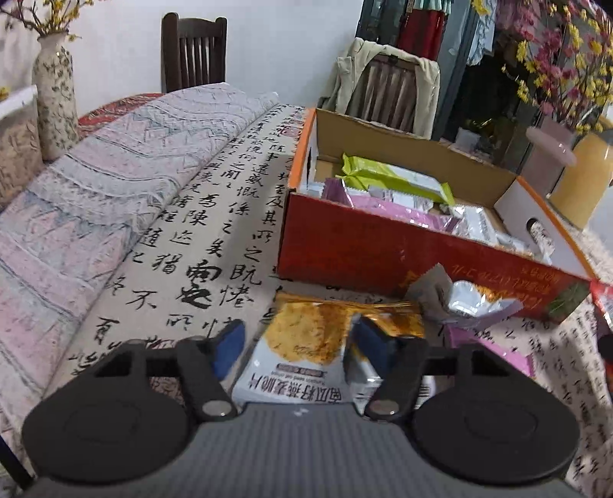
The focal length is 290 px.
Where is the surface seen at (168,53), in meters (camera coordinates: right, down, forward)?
(-0.390, -0.587, 0.617)

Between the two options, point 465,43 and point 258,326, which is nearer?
point 258,326

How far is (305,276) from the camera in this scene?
0.668 ft

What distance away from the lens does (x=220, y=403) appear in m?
0.061

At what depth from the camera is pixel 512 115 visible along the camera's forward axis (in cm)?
268.1

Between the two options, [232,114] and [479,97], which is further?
[479,97]

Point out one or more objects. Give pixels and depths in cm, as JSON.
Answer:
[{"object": "folded patterned blanket", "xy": [95, 199], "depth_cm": 22.9}, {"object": "silver packet", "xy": [471, 298], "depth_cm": 15.9}]

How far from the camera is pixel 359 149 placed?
357mm

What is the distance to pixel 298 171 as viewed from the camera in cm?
17.8

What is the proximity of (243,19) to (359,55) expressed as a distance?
60.7 cm

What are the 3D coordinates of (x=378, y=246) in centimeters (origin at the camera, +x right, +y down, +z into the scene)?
(4.8, -0.5, 17.4)

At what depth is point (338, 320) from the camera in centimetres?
16.8

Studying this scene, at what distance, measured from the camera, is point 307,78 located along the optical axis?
5.263 ft

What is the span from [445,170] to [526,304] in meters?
0.225

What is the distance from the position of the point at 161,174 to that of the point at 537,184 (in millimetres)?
743

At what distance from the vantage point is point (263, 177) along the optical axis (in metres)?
0.316

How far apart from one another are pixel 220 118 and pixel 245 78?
130.4 cm
